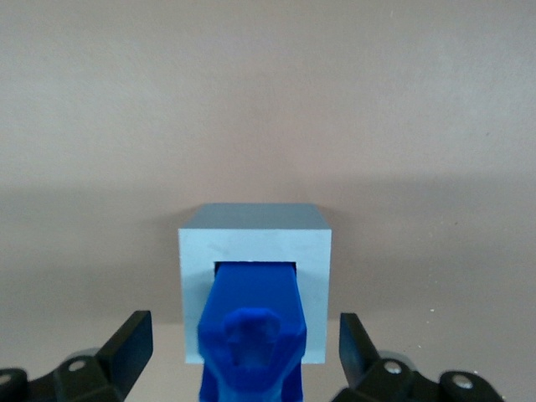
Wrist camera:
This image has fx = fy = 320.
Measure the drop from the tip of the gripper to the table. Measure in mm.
120
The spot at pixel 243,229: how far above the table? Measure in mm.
79
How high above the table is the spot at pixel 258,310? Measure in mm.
129
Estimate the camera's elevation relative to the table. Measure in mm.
262
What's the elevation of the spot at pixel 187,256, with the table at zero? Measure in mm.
79
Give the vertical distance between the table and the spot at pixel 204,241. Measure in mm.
79
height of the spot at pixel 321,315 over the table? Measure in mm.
77
